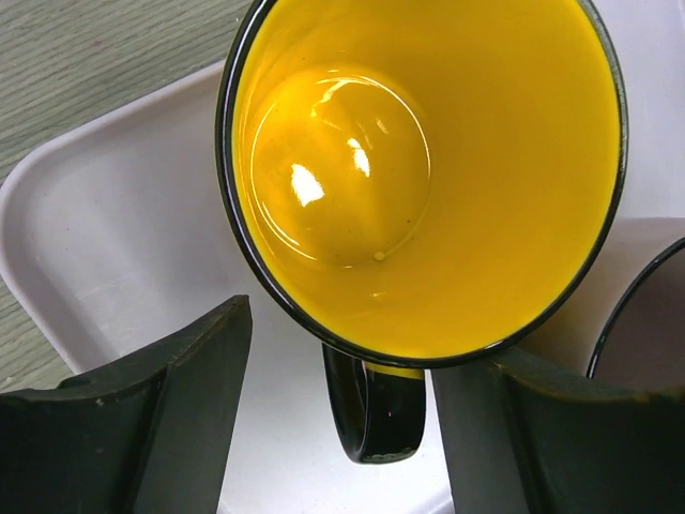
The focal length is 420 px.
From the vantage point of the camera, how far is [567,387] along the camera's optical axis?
0.236ft

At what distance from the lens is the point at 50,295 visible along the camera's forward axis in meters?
0.140

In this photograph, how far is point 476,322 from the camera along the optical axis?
105 millimetres

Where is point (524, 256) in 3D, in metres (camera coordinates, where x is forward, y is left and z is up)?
(0.112, -0.049, 0.001)

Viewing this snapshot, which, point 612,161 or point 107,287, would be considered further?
point 107,287

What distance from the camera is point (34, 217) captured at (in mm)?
136

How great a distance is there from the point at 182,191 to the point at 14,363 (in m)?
0.083

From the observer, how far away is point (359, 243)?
164 millimetres

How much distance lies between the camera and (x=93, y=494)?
6.1 cm

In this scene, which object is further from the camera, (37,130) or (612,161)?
(37,130)

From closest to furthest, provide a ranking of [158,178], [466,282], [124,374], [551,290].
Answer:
[124,374]
[551,290]
[466,282]
[158,178]

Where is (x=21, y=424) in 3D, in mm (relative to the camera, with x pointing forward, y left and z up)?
(47, 36, -19)

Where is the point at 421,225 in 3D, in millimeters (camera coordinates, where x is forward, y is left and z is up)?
(163, -30, 13)

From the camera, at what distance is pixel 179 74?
0.146 m

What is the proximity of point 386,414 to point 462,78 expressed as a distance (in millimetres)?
99

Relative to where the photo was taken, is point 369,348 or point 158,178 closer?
point 369,348

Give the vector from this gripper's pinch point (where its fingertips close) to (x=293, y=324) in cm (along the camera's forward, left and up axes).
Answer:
(1.8, 1.7, -0.9)

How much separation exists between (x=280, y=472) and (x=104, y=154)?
14.1cm

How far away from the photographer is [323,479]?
181 mm

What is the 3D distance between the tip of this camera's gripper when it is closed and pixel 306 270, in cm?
1.8

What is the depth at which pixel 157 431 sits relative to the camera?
0.246ft

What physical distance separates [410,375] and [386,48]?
0.101 metres

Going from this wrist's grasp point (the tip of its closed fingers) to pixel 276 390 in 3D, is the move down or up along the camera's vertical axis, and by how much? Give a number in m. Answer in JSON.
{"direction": "down", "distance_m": 0.036}

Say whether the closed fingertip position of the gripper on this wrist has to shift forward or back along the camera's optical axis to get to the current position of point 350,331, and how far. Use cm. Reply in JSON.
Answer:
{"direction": "back", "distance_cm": 5.6}

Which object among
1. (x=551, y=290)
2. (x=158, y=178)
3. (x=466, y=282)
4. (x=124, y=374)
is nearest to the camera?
(x=124, y=374)

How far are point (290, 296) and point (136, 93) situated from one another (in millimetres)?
108

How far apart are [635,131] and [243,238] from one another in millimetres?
211
